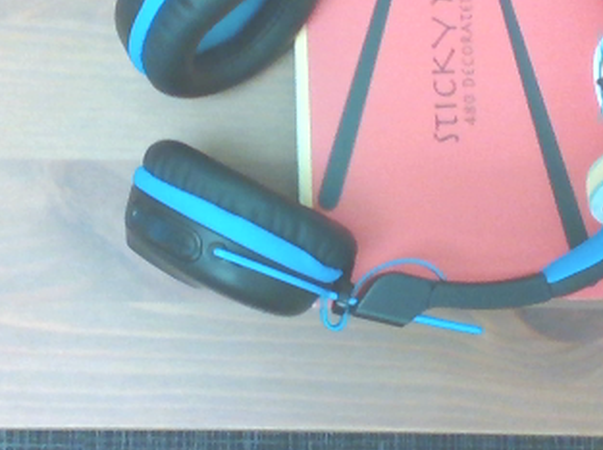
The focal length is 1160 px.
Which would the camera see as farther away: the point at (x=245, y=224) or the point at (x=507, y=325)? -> The point at (x=507, y=325)
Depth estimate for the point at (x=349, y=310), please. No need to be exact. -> 0.34 meters
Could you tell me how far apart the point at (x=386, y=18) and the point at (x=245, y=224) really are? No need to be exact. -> 0.09 meters
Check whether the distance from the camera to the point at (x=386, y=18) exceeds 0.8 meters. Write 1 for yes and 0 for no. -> 0
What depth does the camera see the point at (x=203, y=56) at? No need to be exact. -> 0.35 meters
